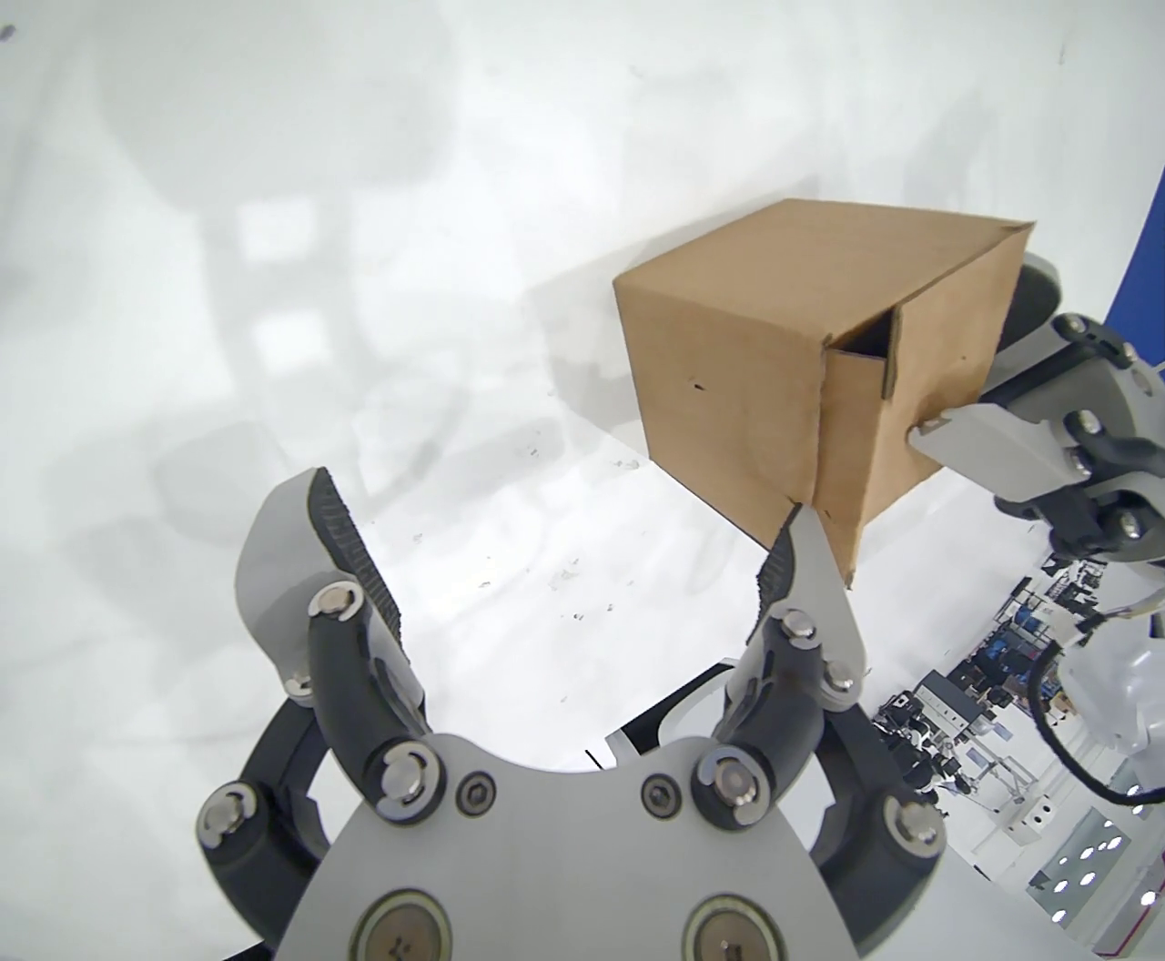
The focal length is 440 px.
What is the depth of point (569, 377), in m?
0.154
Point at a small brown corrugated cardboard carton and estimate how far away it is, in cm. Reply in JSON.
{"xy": [790, 341], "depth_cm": 10.1}
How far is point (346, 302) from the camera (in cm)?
11.1
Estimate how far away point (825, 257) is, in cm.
11.7
